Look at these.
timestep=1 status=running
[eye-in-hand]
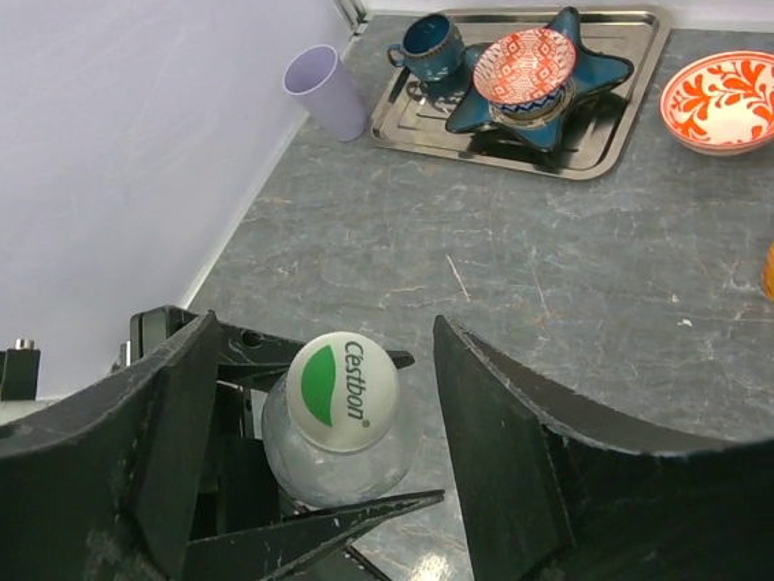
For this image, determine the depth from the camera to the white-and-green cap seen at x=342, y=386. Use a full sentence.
By my estimate, the white-and-green cap seen at x=342, y=386 is 15.5 centimetres from the camera.
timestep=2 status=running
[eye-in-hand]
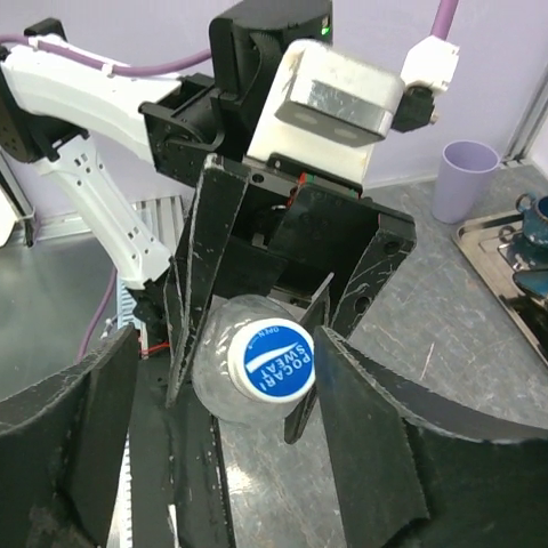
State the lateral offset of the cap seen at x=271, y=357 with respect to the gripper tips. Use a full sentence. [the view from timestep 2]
The horizontal offset in the image from the tool tip to the cap seen at x=271, y=357 is 1.6 centimetres right.
